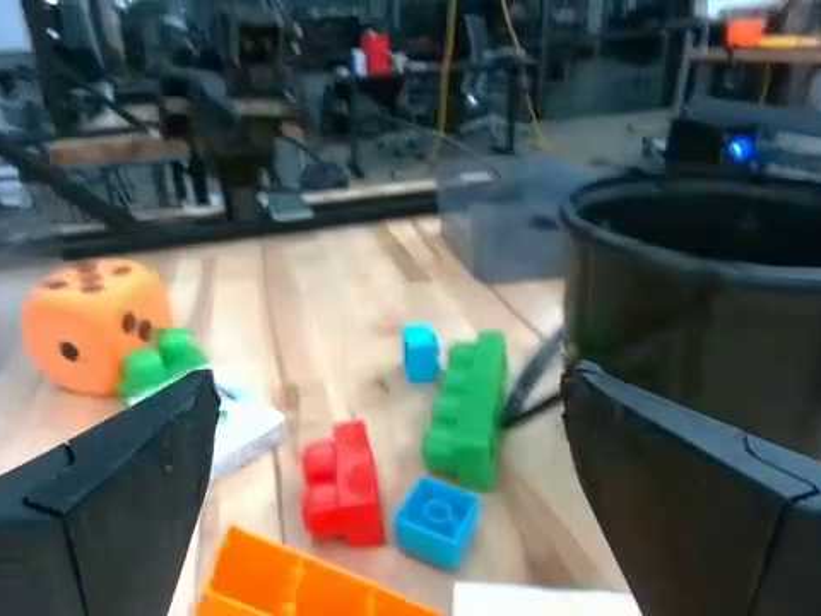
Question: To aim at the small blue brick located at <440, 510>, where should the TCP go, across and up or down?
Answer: Right by 0.035 metres, down by 0.135 metres

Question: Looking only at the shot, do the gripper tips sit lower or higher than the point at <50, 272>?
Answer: Lower

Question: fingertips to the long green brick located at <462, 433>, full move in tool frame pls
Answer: Right by 0.052 metres, down by 0.118 metres, forward by 0.165 metres

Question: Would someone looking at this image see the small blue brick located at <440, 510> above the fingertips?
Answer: No

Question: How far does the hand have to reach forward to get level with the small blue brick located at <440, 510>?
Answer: About 0.125 metres

